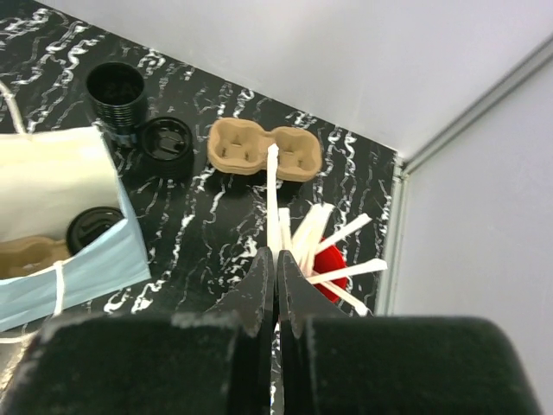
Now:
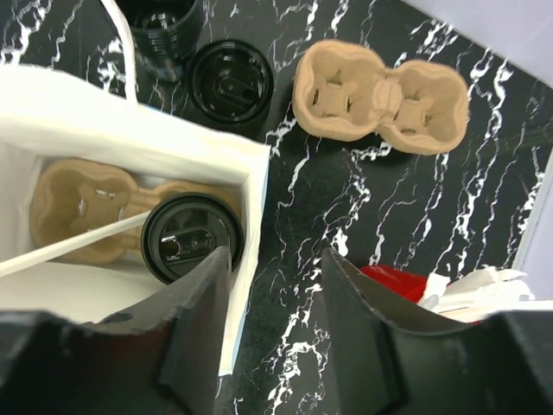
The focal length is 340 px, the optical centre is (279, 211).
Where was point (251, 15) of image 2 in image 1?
[181, 112]
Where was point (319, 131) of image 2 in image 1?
[225, 167]
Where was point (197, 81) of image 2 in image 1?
[145, 140]
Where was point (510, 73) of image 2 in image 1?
[354, 139]
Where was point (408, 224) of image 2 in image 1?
hidden
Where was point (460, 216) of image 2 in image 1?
[337, 225]
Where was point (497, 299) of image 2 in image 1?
[317, 218]
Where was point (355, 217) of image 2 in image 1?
[260, 228]
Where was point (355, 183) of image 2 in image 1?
[258, 206]
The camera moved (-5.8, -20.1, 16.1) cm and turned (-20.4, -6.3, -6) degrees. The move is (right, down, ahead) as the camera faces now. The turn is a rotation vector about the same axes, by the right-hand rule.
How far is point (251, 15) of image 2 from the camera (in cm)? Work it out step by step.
Match in image 1: (181, 112)
Lens distortion: small
Without the rotation = (181, 112) rotated by (20.4, 6.3, 6) degrees = (225, -47)
Shift in y = -47 − 15 = -62 px
Pixels from centre = -47 − 211 = -258 px
Depth = (focal length × move down − pixels from centre × move ahead) / shift = (340 × (-20.1) − (-258) × 16.1) / (-62) = (-6834 − (-4153.8)) / (-62) = -2680.2 / (-62) = 43.2 cm
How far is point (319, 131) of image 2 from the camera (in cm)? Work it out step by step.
Match in image 1: (225, 167)
Lens distortion: small
Without the rotation = (225, 167) rotated by (20.4, 6.3, 6) degrees = (271, 29)
Shift in y = 29 − 131 = -102 px
Pixels from centre = 29 − 211 = -182 px
Depth = (focal length × move down − pixels from centre × move ahead) / shift = (340 × (-20.1) − (-182) × 16.1) / (-102) = (-6834 − (-2930.2)) / (-102) = -3903.8 / (-102) = 38.3 cm
